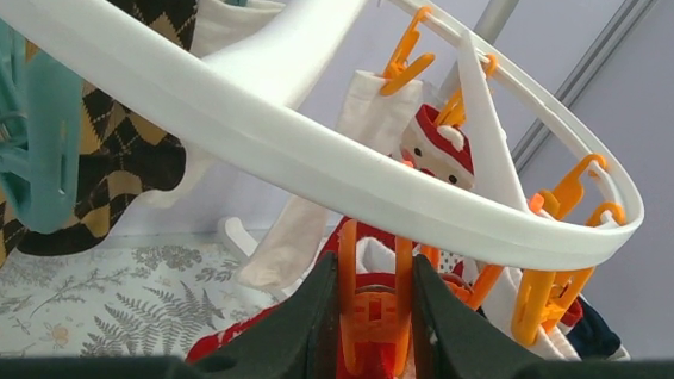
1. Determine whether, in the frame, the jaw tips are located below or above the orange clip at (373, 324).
above
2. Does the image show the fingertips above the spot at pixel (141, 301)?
yes
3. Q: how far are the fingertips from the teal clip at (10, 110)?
roughly 5.0 in
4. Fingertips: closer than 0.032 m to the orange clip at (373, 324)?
yes
